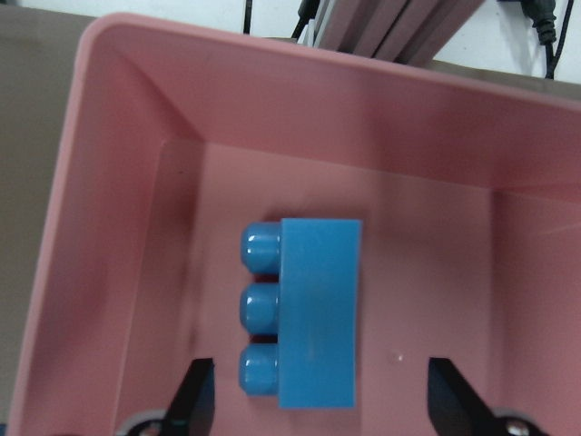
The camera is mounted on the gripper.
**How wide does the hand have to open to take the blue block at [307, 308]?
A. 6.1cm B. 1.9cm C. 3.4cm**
A.

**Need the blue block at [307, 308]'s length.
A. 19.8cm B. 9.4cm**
B.

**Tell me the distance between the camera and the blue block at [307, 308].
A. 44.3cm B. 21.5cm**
B.

